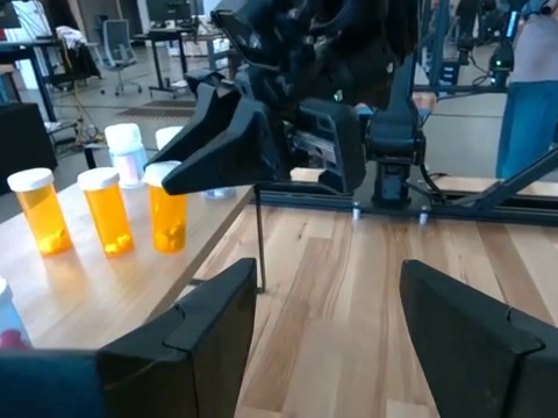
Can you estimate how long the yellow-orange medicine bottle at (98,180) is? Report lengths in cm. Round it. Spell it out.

seven centimetres

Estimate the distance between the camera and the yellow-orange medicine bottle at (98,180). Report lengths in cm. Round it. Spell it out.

twenty-six centimetres

